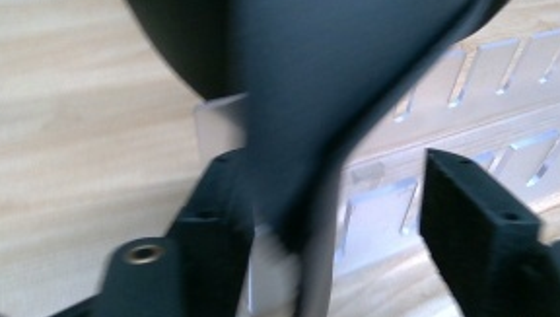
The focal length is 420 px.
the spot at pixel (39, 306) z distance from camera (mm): 205
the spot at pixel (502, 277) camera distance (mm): 75
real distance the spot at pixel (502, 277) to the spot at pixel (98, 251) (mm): 227
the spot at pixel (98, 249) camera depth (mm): 248
